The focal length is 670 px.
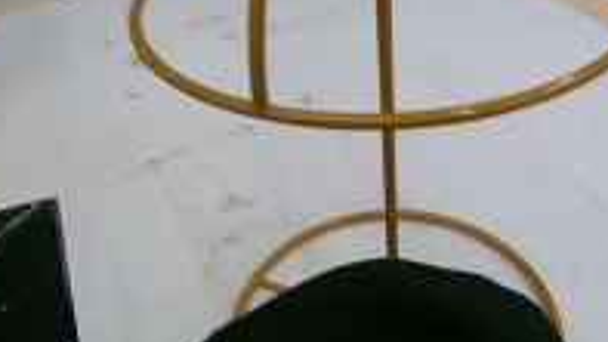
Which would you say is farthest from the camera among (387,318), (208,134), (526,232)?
(208,134)

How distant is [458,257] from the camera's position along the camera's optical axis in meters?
0.351

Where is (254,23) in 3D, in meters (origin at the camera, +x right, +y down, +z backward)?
(-0.011, -0.032, -0.148)

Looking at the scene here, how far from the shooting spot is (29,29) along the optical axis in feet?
2.076

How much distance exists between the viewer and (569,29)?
0.527 metres

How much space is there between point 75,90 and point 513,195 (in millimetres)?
342

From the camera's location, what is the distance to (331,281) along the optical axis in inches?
5.55

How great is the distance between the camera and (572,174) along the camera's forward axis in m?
0.394

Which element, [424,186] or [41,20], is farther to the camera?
[41,20]

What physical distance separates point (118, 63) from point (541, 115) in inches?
13.19

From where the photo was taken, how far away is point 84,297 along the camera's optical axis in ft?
1.178

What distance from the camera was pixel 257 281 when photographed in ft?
1.148

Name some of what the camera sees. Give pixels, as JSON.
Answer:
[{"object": "wire stand", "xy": [387, 4]}]

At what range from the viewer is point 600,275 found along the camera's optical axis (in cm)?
33.2

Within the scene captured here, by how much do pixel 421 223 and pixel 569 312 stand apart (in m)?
0.092

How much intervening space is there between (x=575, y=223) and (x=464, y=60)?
18.6cm

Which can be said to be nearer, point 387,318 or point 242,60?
point 387,318

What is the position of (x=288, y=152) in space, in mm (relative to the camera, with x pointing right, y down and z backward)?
(-10, -12, -439)
